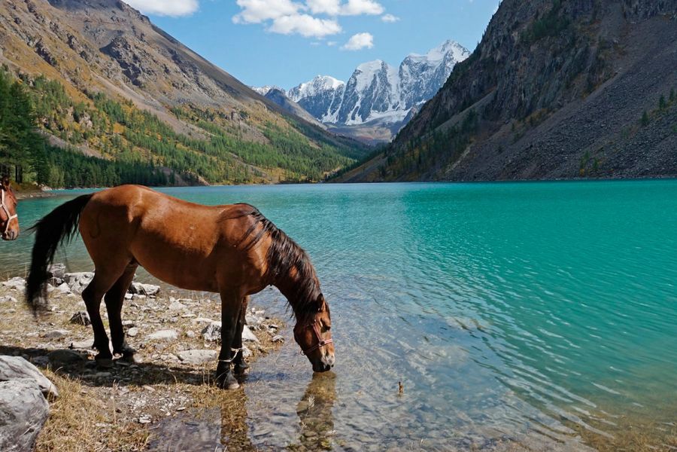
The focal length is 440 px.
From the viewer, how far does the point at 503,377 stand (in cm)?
928

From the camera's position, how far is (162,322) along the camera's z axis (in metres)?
11.7

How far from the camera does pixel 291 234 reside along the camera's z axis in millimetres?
36438

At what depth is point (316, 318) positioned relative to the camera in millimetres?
7938

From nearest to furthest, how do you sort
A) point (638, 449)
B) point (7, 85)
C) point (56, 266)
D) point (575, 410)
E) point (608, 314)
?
point (638, 449)
point (575, 410)
point (608, 314)
point (56, 266)
point (7, 85)

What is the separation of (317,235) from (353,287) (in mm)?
17947

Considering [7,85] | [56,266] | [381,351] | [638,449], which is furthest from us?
[7,85]

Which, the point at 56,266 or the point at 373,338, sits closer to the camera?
the point at 373,338

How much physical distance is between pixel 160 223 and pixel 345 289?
1127 cm

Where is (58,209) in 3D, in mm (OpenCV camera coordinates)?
(-5448, -329, 8516)

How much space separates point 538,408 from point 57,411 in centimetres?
764

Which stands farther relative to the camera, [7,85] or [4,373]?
[7,85]

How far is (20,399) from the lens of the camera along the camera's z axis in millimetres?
4883

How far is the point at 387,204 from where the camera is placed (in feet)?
231

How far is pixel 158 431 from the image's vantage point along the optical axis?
20.8ft

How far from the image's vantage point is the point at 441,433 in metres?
6.92

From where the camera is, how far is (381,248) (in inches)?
1153

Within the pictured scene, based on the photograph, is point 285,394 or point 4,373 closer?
point 4,373

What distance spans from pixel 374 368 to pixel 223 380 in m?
3.43

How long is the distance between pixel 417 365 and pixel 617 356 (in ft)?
16.0

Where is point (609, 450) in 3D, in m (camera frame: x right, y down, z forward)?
(3.99, 3.29, 6.44)

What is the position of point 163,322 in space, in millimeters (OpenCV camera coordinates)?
(-4680, 2566, 11719)

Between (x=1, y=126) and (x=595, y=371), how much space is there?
82510mm
